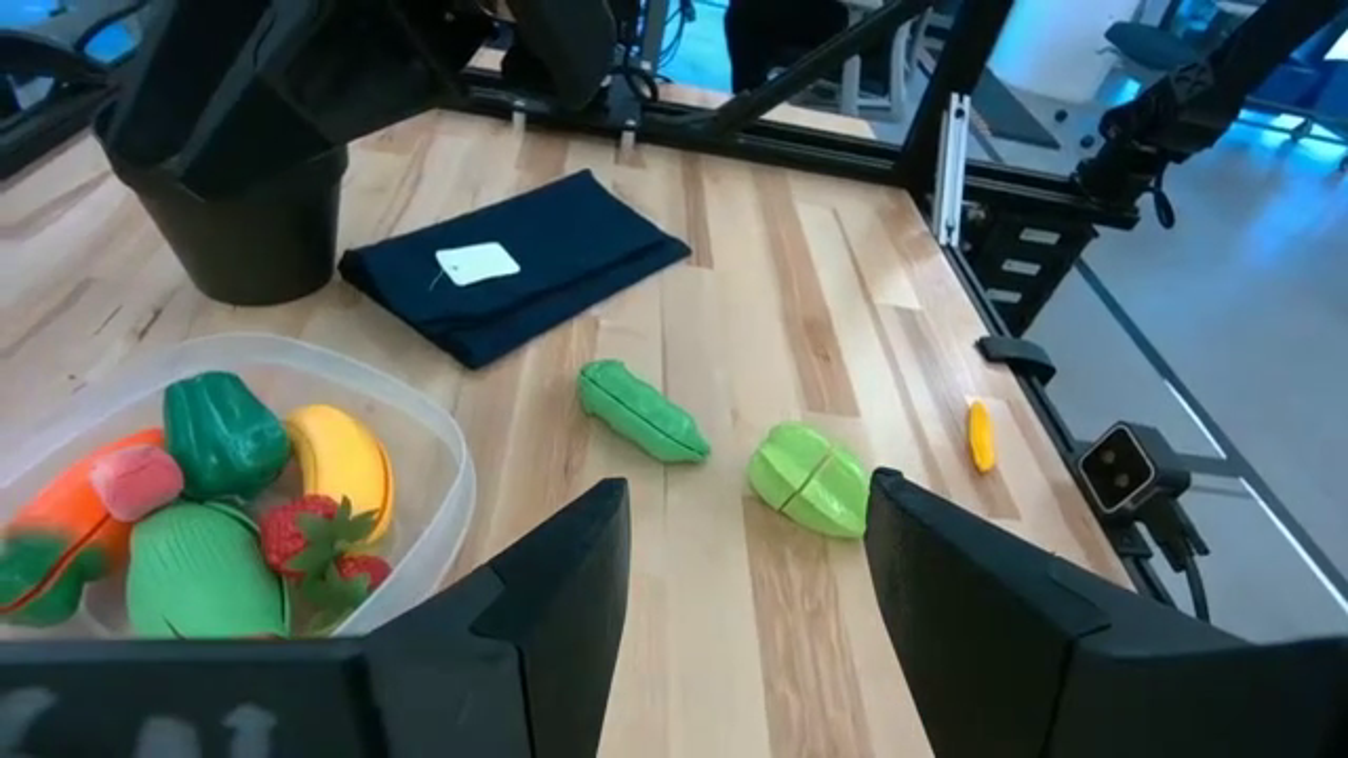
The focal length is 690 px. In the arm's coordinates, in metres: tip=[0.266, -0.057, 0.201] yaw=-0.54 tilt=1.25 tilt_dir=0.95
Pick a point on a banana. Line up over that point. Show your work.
Banana: pixel (340, 466)
Spot straight below the gripper: below the image
Gap right in the image ≈ -0.129 m
Gap up in the image ≈ 0.139 m
Image right, in the arm's axes = (cos(yaw), sin(yaw)) = (cos(-0.54), sin(-0.54)) = (0.858, -0.514)
Image up, in the arm's axes = (-sin(yaw), cos(yaw)) = (0.514, 0.858)
Move = gap right * image right + gap up * image up = -0.129 * (0.858, -0.514) + 0.139 * (0.514, 0.858) = (-0.039, 0.186) m
Goal = tip + move = (0.266, -0.057) + (-0.039, 0.186) = (0.227, 0.129) m
Distance to move = sqrt((-0.039)^2 + 0.186^2) = 0.190 m
Lined up to begin with (within 0.02 m)? 0.190 >= 0.02, so no
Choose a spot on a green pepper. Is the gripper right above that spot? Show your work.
Green pepper: pixel (222, 434)
Spot straight below the gripper: below the image
Gap right in the image ≈ -0.174 m
Gap up in the image ≈ 0.134 m
Image right, in the arm's axes = (cos(yaw), sin(yaw)) = (cos(-0.54), sin(-0.54)) = (0.858, -0.514)
Image up, in the arm's axes = (-sin(yaw), cos(yaw)) = (0.514, 0.858)
Move = gap right * image right + gap up * image up = -0.174 * (0.858, -0.514) + 0.134 * (0.514, 0.858) = (-0.080, 0.204) m
Goal = tip + move = (0.266, -0.057) + (-0.080, 0.204) = (0.186, 0.147) m
Distance to move = sqrt((-0.080)^2 + 0.204^2) = 0.219 m
Lined up (within 0.02 m)? 0.219 >= 0.02, so no
